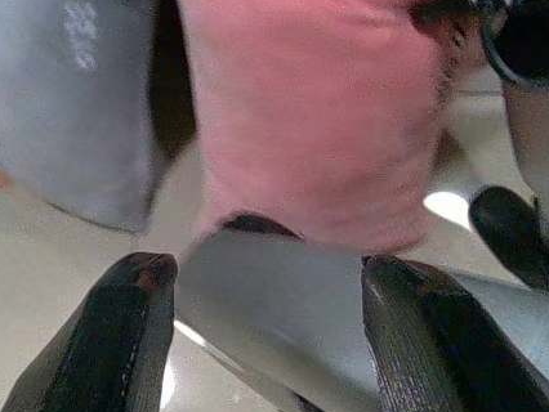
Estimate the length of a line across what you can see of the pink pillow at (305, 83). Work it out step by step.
Physical size ~ 21.2 cm
Edges: (193, 83), (445, 83)
Size in pixels = 445 - 193 = 252 px
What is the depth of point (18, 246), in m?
0.626
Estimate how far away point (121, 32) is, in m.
0.462
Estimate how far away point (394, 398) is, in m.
0.087
